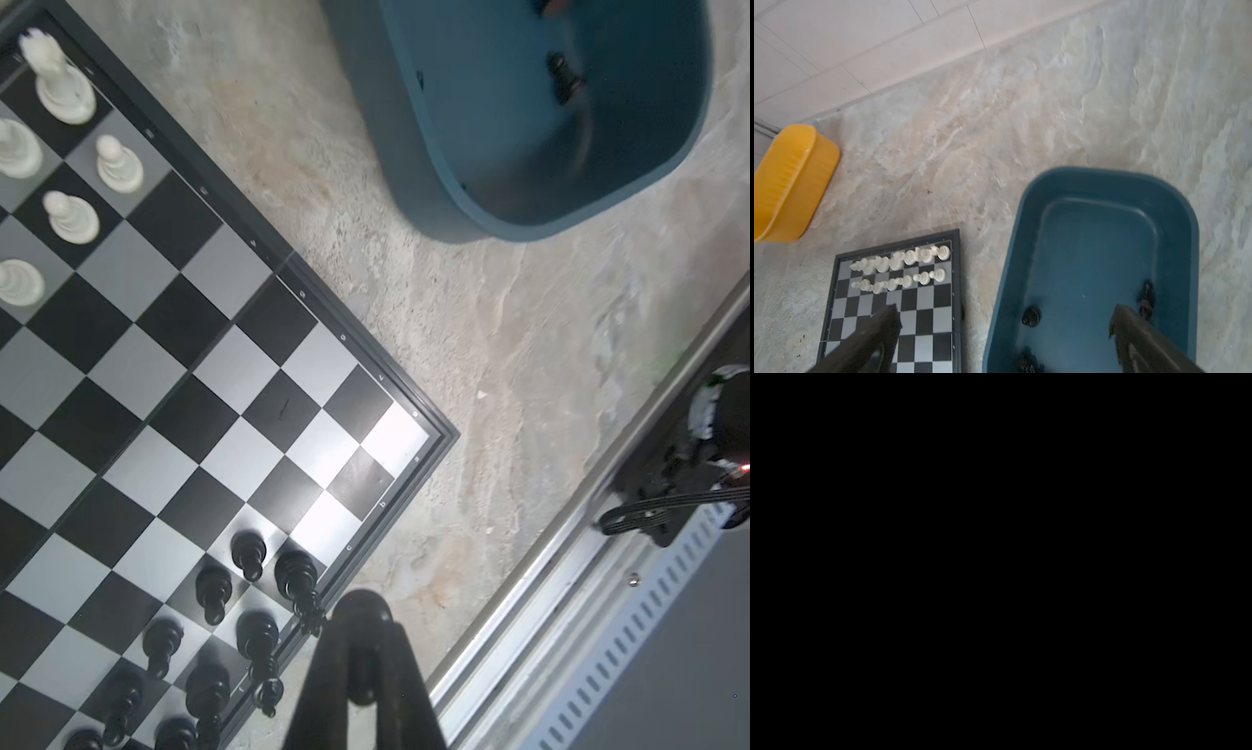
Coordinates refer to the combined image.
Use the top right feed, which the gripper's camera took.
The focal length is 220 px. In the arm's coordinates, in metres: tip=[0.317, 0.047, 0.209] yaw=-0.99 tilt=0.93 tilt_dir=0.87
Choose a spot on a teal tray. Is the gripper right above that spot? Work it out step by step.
Teal tray: at (1092, 253)
Spot straight below the gripper: (1058, 301)
Gap right in the image ≈ 0.046 m
Gap up in the image ≈ 0.051 m
Image right, in the arm's axes = (cos(yaw), sin(yaw)) = (cos(-0.99), sin(-0.99)) = (0.549, -0.836)
Image up, in the arm's axes = (-sin(yaw), cos(yaw)) = (0.836, 0.549)
Move = gap right × image right + gap up × image up = 0.046 × (0.549, -0.836) + 0.051 × (0.836, 0.549) = (0.068, -0.010) m
New position = tip + move = (0.317, 0.047) + (0.068, -0.010) = (0.385, 0.037) m
Length of the move = √(0.068² + (-0.010)²) = 0.069 m
Lined up (within 0.02 m)? 0.069 ≥ 0.02, so no
